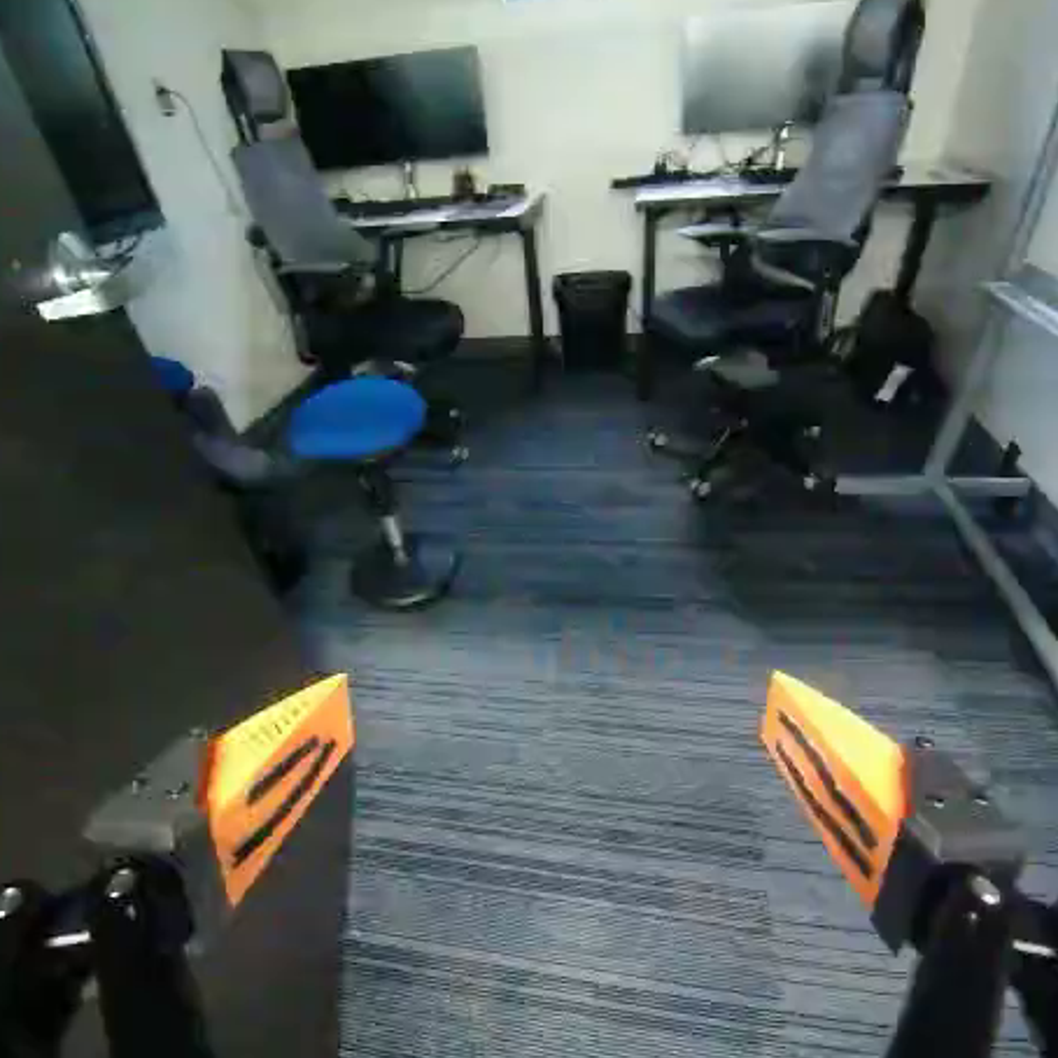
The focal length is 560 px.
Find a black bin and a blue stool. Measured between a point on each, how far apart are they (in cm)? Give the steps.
Black bin: pixel (595, 294), depth ≈ 262.0 cm
Blue stool: pixel (355, 422), depth ≈ 129.7 cm
Difference across the image ≈ 115.9 cm
Depth difference = 262.0 - 129.7 = 132.3 cm
Distance = √(difference across the image² + depth difference²) = √(115.9² + 132.3²) = 175.9 cm
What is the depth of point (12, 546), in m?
0.48
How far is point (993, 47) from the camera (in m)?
1.87
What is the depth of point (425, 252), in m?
2.84
